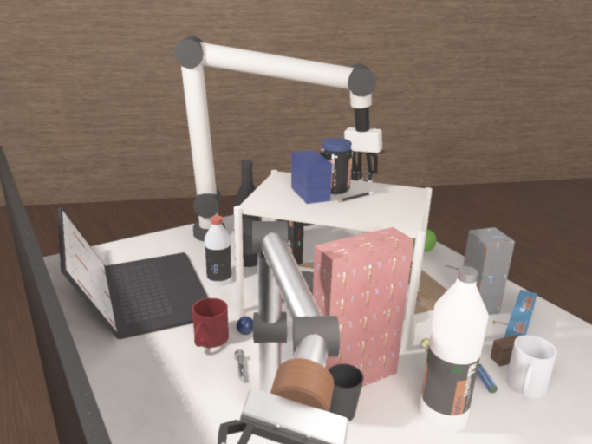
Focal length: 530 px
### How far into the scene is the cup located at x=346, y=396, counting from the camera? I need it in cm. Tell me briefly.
It's about 94.4 centimeters away.

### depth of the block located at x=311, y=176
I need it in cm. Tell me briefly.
The depth is 115.4 centimeters.

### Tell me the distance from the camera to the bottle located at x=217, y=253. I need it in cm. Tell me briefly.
135.4 centimeters from the camera.

